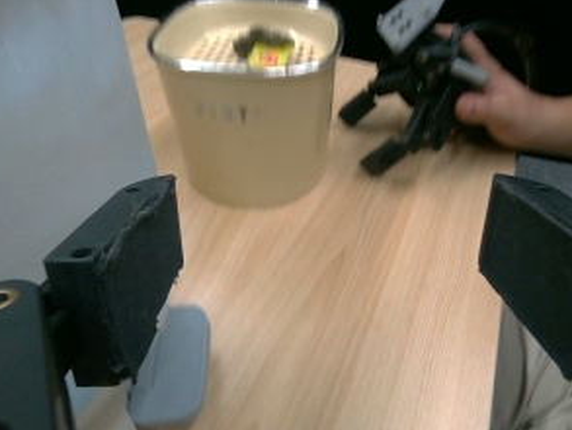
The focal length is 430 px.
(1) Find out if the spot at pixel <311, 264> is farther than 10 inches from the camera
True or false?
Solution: True
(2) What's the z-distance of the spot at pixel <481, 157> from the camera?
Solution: About 43.1 centimetres
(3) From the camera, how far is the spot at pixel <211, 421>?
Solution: About 24.6 centimetres
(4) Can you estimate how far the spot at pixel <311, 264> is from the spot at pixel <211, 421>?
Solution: About 13.2 centimetres
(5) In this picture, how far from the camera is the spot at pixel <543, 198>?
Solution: About 8.9 centimetres
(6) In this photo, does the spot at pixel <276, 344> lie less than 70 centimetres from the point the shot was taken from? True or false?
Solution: True
